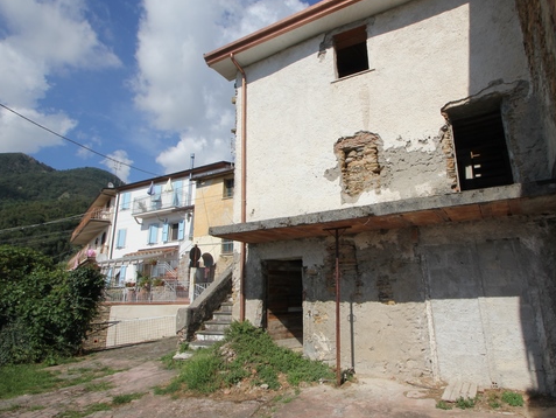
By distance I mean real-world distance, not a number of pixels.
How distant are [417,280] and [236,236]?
12.0 feet

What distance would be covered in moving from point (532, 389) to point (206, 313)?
7.21 metres

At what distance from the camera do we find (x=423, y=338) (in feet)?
18.9

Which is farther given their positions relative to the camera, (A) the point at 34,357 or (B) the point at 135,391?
(A) the point at 34,357

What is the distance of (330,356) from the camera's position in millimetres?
6683

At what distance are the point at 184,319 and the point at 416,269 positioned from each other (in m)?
5.73

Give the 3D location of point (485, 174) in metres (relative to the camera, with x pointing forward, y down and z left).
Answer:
(11.32, -1.18, -7.11)

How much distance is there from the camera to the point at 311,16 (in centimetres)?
782

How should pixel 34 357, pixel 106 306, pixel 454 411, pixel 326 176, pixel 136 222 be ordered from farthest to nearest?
pixel 136 222 > pixel 106 306 > pixel 34 357 > pixel 326 176 > pixel 454 411

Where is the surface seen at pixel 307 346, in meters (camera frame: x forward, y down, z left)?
(6.97, 2.73, -0.60)

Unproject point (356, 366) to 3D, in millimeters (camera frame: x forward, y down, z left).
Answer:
(6410, 2903, -1466)

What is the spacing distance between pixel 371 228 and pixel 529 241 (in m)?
2.53

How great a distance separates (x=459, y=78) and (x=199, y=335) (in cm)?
808

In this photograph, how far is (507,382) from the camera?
502 cm

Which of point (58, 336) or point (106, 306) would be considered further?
point (106, 306)

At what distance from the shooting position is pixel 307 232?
273 inches

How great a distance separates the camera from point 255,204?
851 centimetres

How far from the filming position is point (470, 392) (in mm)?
4929

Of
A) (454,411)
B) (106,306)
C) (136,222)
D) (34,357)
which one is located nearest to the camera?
(454,411)

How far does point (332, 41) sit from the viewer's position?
26.4ft

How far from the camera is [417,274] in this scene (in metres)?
5.97

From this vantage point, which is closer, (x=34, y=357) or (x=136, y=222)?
(x=34, y=357)

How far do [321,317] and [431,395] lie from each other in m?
2.38
